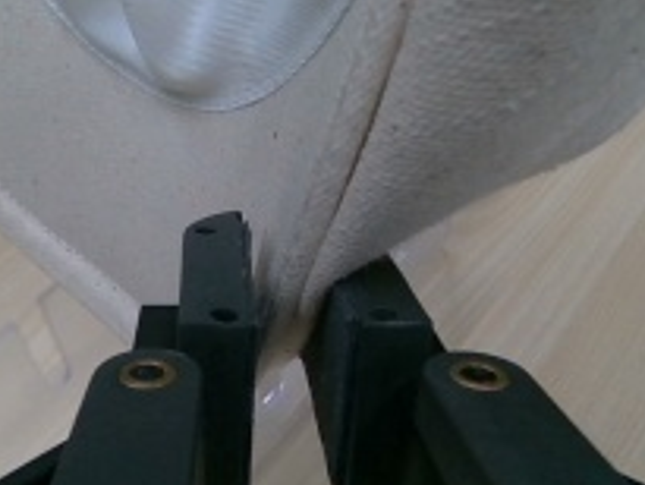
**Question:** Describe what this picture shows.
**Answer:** A black two-fingered gripper has its jaws around the seamed edge of an off-white fabric item with a shiny, see-through rounded patch, above a pale wood-look surface.

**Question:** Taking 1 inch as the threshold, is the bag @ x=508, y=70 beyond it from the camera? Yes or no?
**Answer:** yes

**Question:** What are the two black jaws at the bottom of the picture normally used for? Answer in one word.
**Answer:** Gripping

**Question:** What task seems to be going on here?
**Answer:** The gripper seems to be grasping the off-white fabric item by its seamed edge.

